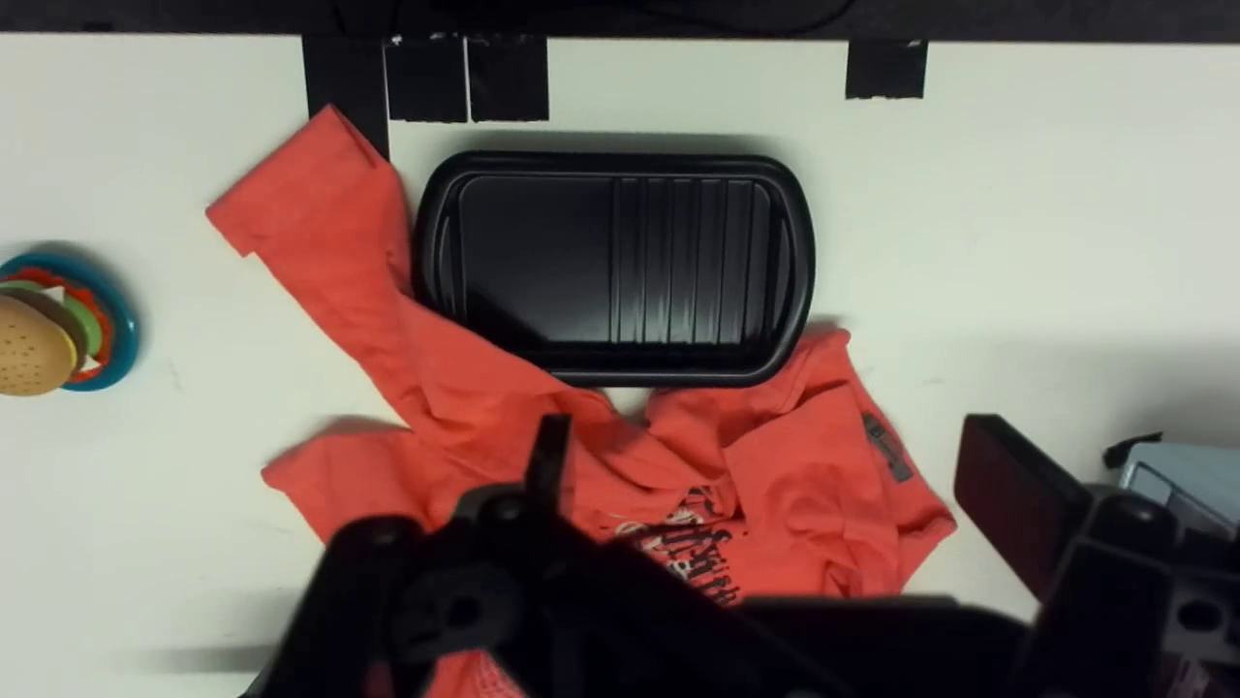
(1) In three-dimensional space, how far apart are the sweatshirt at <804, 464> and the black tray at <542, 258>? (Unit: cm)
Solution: Estimated: 23.5 centimeters.
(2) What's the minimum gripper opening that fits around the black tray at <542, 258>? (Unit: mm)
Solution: Somewhere near 151 millimeters.
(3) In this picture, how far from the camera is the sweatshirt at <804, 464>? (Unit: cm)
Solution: 50.9 centimeters.
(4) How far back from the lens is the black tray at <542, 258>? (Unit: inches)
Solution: Roughly 18.7 inches.
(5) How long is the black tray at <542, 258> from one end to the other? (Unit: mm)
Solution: About 256 millimeters.
